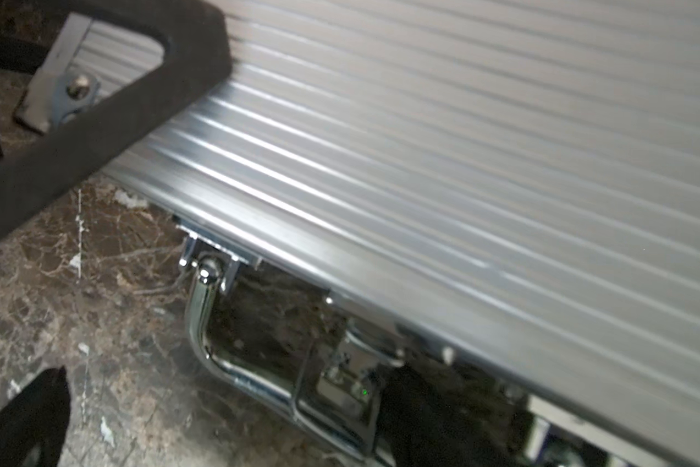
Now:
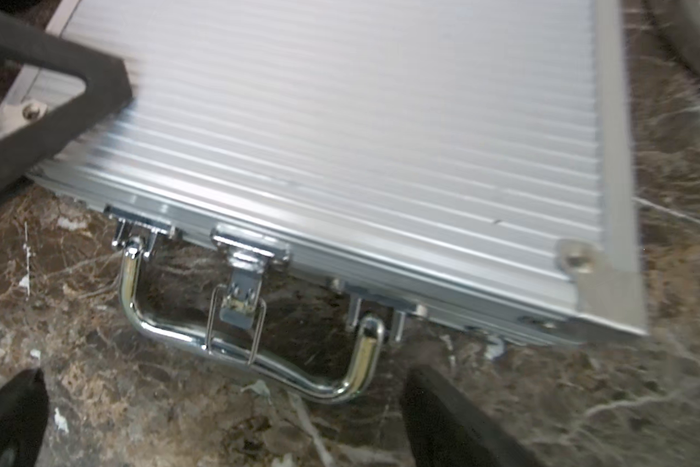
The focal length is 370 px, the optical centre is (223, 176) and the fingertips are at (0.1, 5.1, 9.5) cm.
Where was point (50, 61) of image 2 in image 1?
[112, 10]
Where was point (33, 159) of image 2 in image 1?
[76, 179]
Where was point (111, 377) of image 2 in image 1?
[165, 397]
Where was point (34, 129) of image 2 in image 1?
[80, 128]
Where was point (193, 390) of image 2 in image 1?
[262, 440]
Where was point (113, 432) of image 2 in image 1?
[163, 462]
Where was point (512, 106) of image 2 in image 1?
out of view
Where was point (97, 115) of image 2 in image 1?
[177, 104]
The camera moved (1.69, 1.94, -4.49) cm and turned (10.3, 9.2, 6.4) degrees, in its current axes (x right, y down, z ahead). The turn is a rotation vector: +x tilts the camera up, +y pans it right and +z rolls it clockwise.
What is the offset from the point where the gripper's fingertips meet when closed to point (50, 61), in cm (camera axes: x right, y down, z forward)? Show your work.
Same point in image 1: (112, 10)
Lens distortion: small
Corrected for the turn = (112, 10) rotated by (-10.3, -9.2, -6.4) degrees = (38, 93)
Parallax in y = 93 − 61 = 32 px
Pixels from centre = 93 − 176 = -83 px
Depth = (focal length × move down − pixels from centre × move ahead) ÷ parallax = (370 × 1.94 − (-83) × (-4.49)) ÷ 32 = (717.8 − 372.67) ÷ 32 = 345.13 ÷ 32 = 10.8 cm
Right of the camera ≈ -5.1 cm
Down from the camera ≈ -3.1 cm
From the fingertips = (right, down, depth) − fingertips = (-5.1, -3.1, 10.8) − (0.1, 5.1, 9.5) = (-5.2, -8.2, 1.3) cm
Between the fingers? no
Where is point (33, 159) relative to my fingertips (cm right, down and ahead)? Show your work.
Same point in image 1: (76, 179)
Lens distortion: small
Corrected for the turn = (76, 179) rotated by (-10.3, -9.2, -6.4) degrees = (3, 271)
Parallax in y = 271 − 159 = 112 px
Pixels from centre = 271 − 176 = 95 px
Depth = (focal length × move down − pixels from centre × move ahead) ÷ parallax = (370 × 1.94 − 95 × (-4.49)) ÷ 112 = (717.8 − (-426.55)) ÷ 112 = 1144.35 ÷ 112 = 10.2 cm
Right of the camera = (x − centre x) × depth ÷ focal length = (33 − 223) × 10.2 ÷ 370 = -5.2 cm
Down from the camera = (y − centre y) × depth ÷ focal length = (159 − 176) × 10.2 ÷ 370 = -0.5 cm
From the fingertips = (right, down, depth) − fingertips = (-5.2, -0.5, 10.2) − (0.1, 5.1, 9.5) = (-5.3, -5.6, 0.7) cm
Between the fingers? no
